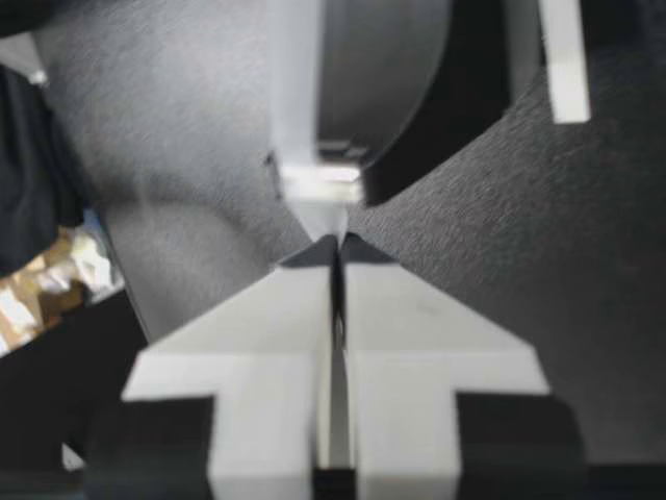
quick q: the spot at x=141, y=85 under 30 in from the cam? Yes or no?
Yes.
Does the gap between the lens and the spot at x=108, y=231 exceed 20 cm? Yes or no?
Yes.
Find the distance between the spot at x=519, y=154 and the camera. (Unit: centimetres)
18.6
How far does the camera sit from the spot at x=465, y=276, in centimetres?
22.2
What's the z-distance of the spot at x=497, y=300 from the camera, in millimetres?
217
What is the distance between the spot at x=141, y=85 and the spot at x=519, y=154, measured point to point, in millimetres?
194
